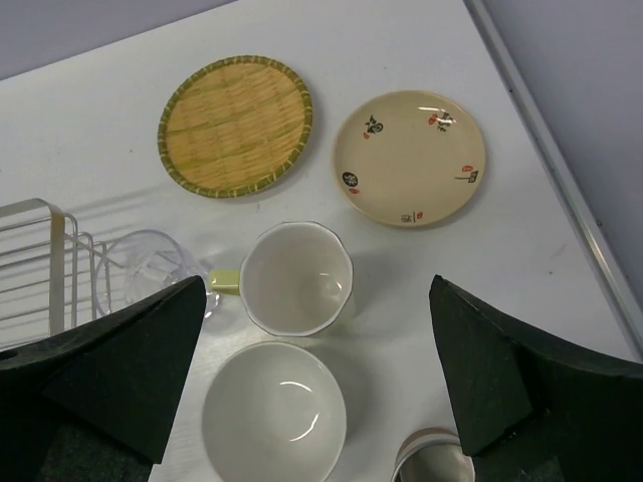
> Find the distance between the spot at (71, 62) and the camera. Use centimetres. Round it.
53 centimetres, roughly.
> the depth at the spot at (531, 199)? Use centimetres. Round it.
I'd estimate 38 centimetres.
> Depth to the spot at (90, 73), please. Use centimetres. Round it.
Maybe 52 centimetres.
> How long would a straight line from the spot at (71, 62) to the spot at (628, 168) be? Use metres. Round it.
approx 0.66 metres
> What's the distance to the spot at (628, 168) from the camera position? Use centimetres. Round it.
Maybe 34 centimetres.
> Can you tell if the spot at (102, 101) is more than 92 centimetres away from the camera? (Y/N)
N
